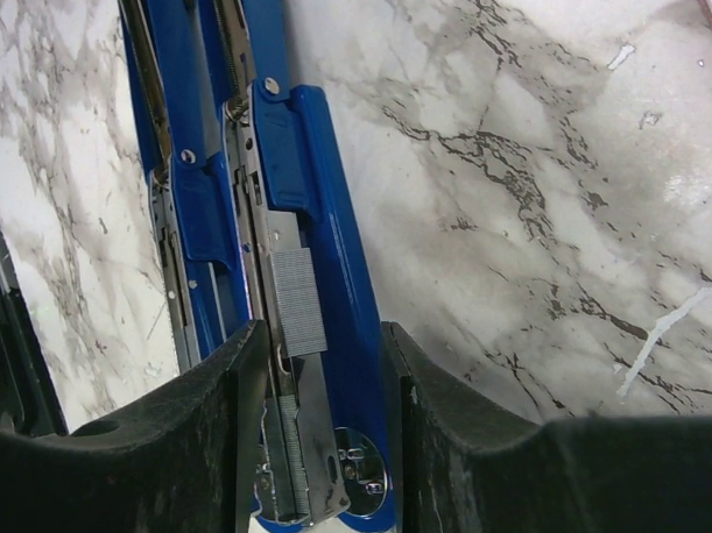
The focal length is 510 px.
Which is farther away in this picture, pixel (689, 186) or pixel (189, 456)? Answer in a sentence.
Answer:
Pixel (689, 186) is the more distant one.
distance from pixel (477, 156) to pixel (83, 416) (centimetres)? Tell me briefly.
Answer:
Around 29.0 cm.
Measure pixel (189, 456) to pixel (593, 137), straight line. In centimetres, please. Tell me briefly.
Answer:
Straight line: 11.5 cm.
Say which is nearer to the lens: pixel (593, 137) or pixel (83, 416). Tell me briefly.
Answer:
pixel (593, 137)
Quick one: pixel (210, 386) nearer the lens than pixel (477, 156)? Reply YES or NO.
Answer:
YES.
What's the distance from my viewpoint to pixel (120, 497) (centimetres)? Answer in a sentence.
Answer:
It's about 5.1 cm away.
